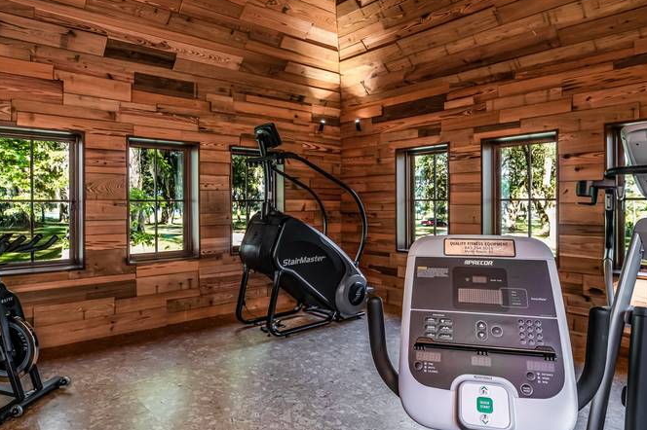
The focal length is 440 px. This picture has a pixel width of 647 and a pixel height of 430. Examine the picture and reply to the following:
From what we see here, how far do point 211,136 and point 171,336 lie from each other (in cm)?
203

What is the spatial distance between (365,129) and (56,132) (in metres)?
3.27

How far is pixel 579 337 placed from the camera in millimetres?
3706

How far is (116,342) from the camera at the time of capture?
3.97 m

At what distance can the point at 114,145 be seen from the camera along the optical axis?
13.4ft

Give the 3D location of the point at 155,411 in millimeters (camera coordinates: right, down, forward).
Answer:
(-1033, 1203, 2765)

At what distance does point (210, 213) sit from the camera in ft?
15.5

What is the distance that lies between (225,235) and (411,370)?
3971 millimetres

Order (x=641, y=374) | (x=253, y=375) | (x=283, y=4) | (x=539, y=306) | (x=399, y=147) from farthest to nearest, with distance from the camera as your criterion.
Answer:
(x=399, y=147), (x=283, y=4), (x=253, y=375), (x=641, y=374), (x=539, y=306)

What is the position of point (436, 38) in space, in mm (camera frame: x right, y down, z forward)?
(1049, -1653, 4095)

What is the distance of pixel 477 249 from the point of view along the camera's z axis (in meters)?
1.17

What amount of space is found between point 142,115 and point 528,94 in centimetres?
358

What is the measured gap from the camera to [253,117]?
494cm

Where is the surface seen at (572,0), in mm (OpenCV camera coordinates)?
(1841, -1592, 3239)

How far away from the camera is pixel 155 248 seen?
4.54 meters

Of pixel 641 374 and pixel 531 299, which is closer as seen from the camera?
pixel 531 299

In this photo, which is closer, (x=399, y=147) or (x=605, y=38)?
(x=605, y=38)

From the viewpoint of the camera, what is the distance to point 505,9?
3.53 m

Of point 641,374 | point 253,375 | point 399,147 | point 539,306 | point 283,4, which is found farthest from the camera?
point 399,147

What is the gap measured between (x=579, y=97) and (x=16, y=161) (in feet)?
15.6

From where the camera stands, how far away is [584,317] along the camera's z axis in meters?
3.69

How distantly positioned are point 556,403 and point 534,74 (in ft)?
11.8

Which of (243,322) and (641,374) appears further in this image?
(243,322)
